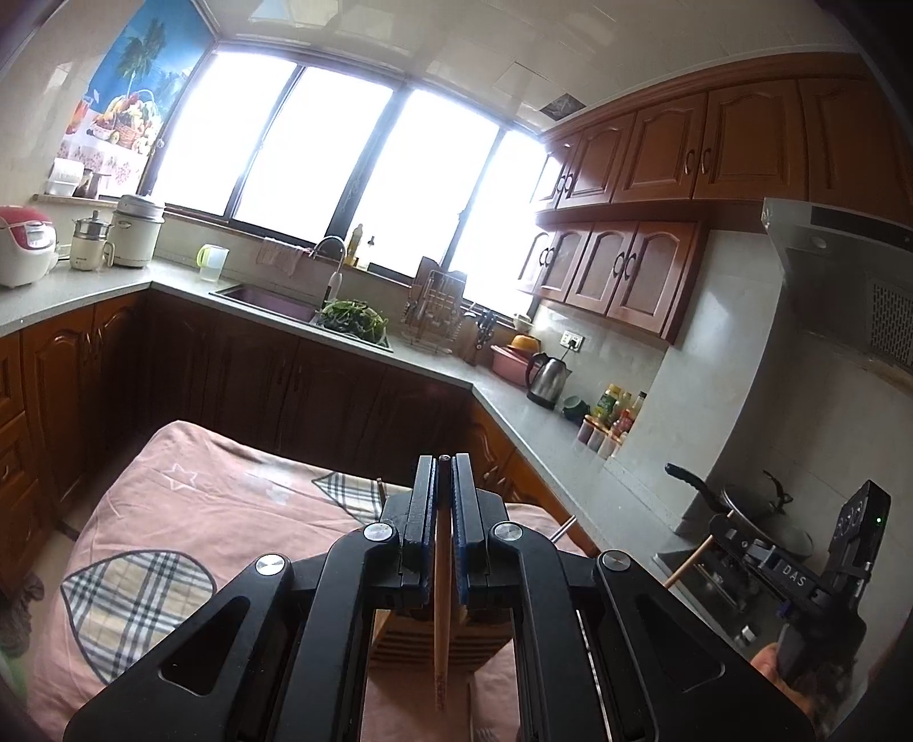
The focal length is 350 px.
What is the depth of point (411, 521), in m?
0.082
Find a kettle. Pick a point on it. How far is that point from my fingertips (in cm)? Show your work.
Where the fingertips would meet: at (438, 466), depth ≈ 13.1 cm
Kettle: at (553, 372), depth ≈ 154.4 cm
Ahead = object depth − fingertip depth = 154.4 − 13.1 = 141.3 cm
Right of the fingertips ≈ 51.7 cm
Down from the fingertips ≈ -4.4 cm
Total distance = √(ahead² + right² + down²) = √(141.3² + 51.7² + (-4.4)²) = 150.5 cm
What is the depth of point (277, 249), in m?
1.571
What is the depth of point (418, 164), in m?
1.802
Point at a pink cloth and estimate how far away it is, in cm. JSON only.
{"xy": [217, 500], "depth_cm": 40.0}
